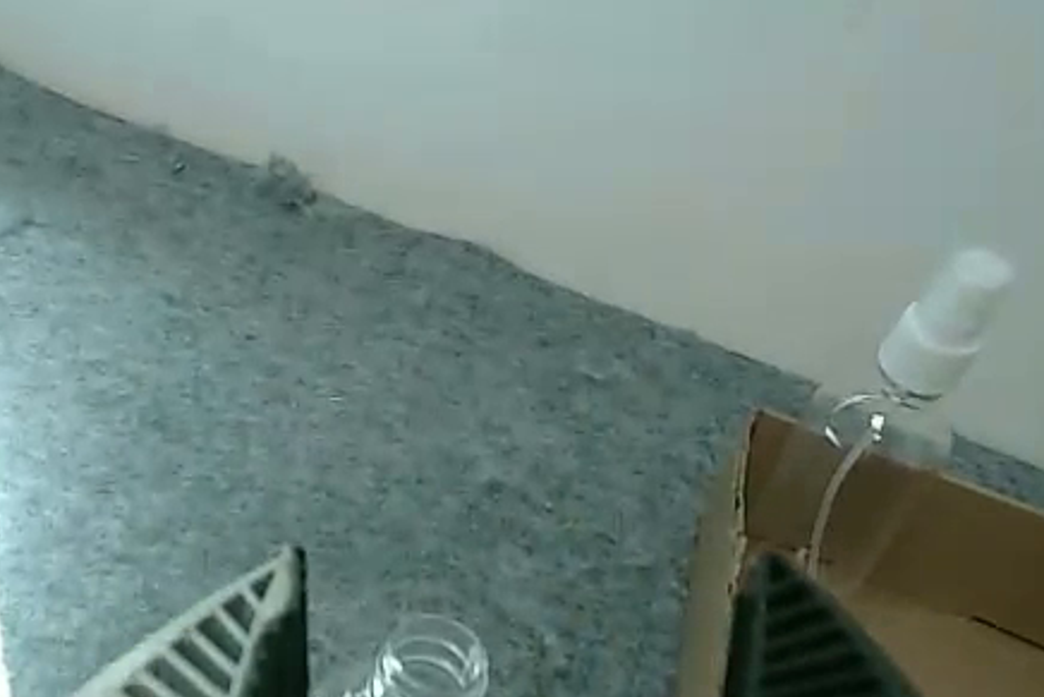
To bring the white cap @ column 935, row 338 to the horizontal middle of the image, push it to the left.
In image terms, the vertical direction the cardboard box @ column 1035, row 631 must move to reach the white cap @ column 935, row 338 is up.
To bring the bottle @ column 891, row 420 to the horizontal middle of the image, push it to the left.
